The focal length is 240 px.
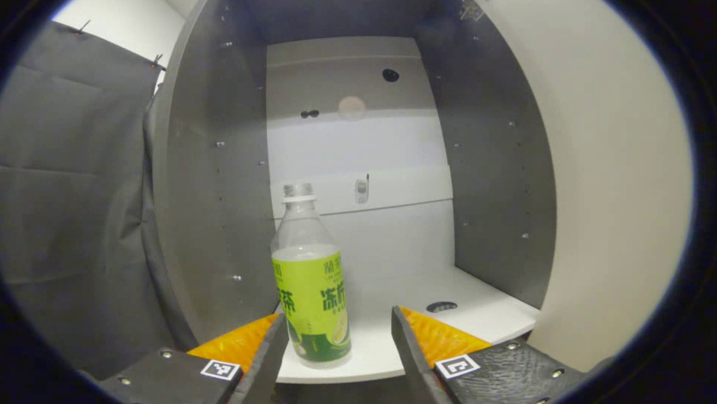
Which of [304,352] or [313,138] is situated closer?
[304,352]

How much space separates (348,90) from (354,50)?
12.9 centimetres

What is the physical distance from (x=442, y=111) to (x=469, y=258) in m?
0.337

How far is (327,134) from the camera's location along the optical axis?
44.5cm

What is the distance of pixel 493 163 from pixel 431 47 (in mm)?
319

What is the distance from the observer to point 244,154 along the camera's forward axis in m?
0.314

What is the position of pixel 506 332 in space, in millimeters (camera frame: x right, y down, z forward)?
(185, 182, 208)

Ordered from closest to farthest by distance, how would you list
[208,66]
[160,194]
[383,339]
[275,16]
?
[160,194] < [208,66] < [383,339] < [275,16]

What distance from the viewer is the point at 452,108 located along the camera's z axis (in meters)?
0.399

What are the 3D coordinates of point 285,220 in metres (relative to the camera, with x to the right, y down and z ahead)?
(-0.067, 0.020, 0.213)

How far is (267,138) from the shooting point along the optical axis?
0.432 metres

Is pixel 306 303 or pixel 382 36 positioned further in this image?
pixel 382 36

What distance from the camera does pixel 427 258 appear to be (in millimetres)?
485

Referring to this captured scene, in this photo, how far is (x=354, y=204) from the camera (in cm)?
45.9

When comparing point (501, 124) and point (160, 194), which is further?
point (501, 124)

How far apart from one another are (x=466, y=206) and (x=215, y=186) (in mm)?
412

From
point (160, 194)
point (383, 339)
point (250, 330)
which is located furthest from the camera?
point (383, 339)

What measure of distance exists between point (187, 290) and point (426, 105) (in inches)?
21.21

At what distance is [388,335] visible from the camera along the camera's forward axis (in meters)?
0.267

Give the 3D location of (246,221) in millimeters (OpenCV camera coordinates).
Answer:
(-154, 32, 304)

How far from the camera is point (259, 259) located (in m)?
0.332

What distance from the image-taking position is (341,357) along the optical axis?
8.39 inches

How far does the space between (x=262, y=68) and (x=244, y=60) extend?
0.355ft
